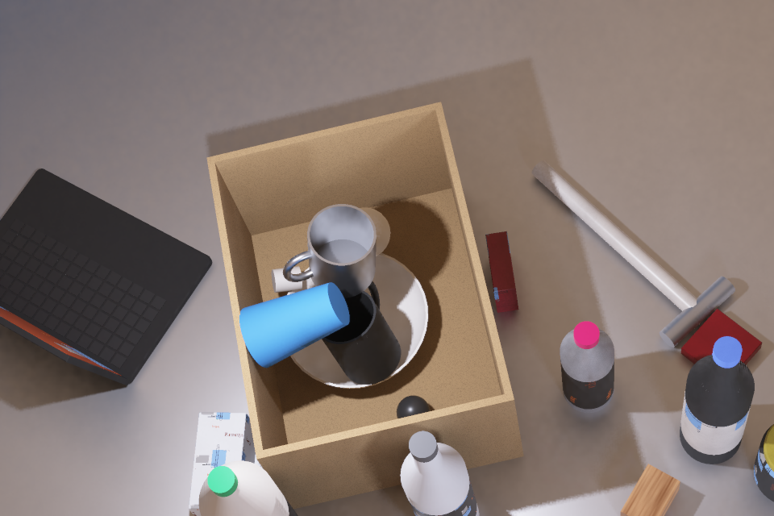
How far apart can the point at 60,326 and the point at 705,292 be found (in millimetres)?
858

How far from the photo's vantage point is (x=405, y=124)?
191.2 cm

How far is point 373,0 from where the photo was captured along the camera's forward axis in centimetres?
223.5

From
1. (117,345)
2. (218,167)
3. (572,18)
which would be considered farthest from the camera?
(572,18)

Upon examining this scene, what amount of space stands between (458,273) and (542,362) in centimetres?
16.7

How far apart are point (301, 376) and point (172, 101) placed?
0.47 meters

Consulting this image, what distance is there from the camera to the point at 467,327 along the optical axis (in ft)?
6.57

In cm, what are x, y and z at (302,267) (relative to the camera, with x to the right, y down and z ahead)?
(-11.4, 1.3, 207.0)

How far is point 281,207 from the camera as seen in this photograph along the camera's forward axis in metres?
2.04

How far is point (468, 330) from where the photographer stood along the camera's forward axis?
200.1 cm

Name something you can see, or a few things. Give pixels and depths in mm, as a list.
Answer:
- box (501, 272): 1954 mm
- cylinder (282, 283): 1974 mm

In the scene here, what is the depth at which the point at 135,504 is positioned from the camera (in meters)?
1.97

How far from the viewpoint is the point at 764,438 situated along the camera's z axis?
180.0 centimetres

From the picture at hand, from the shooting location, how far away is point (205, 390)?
2018 mm

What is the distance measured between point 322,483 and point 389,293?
29.2 centimetres

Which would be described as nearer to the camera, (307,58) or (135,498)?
(135,498)

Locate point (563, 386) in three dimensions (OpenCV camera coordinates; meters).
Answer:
(0.221, 0.160, 1.909)

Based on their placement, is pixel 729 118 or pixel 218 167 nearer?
pixel 218 167
